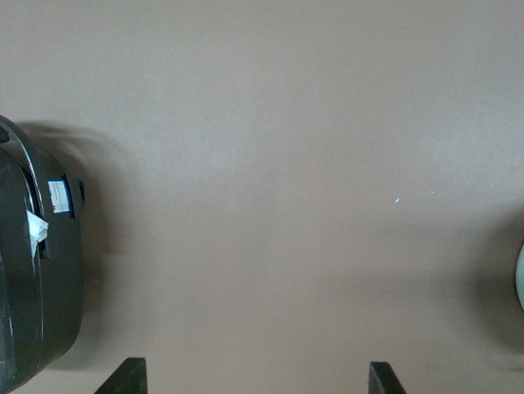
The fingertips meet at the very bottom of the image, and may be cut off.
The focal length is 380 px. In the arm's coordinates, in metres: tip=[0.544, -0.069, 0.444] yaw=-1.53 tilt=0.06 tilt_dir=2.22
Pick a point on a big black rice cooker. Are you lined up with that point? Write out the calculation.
Big black rice cooker: pixel (16, 284)
Going straight down, the gripper lands at: (289, 243)
Offset right in the image ≈ -0.325 m
Offset up in the image ≈ -0.021 m
Image right, in the arm's axes = (cos(yaw), sin(yaw)) = (cos(-1.53), sin(-1.53)) = (0.041, -0.999)
Image up, in the arm's axes = (-sin(yaw), cos(yaw)) = (0.999, 0.041)
Move = offset right * image right + offset up * image up = -0.325 * (0.041, -0.999) + (-0.021) * (0.999, 0.041) = (-0.034, 0.324) m
Target = tip + move = (0.544, -0.069) + (-0.034, 0.324) = (0.510, 0.255) m
Length of the move = sqrt((-0.034)^2 + 0.324^2) = 0.326 m
Lined up (within 0.02 m)? 0.326 >= 0.02, so no
